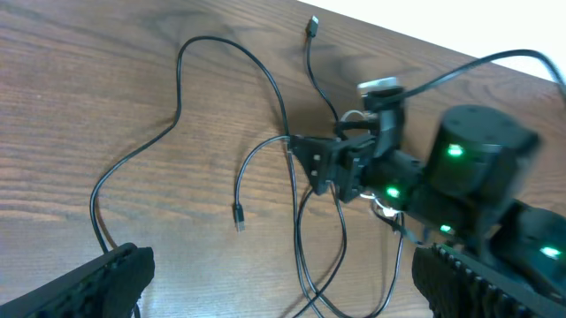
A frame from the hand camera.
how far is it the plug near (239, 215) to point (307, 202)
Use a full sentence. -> The straight-line distance between the plug near (239, 215) and point (307, 202) is 4.2 in.
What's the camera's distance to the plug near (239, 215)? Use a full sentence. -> Measured from the camera, the plug near (239, 215) is 15.2 in away.
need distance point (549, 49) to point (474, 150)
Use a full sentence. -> A string stretched from point (549, 49) to point (474, 150) would measure 26.0 in.
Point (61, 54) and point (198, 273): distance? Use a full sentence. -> The 3D distance between point (61, 54) and point (198, 273) comes to 12.1 in.
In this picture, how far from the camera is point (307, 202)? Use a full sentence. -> Point (307, 202) has a depth from the camera of 17.0 in.
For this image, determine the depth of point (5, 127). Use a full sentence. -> In camera coordinates, point (5, 127) has a depth of 11.8 in.
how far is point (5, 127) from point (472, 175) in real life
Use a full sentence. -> The vector from point (472, 175) to point (5, 127) has a length of 17.8 in.
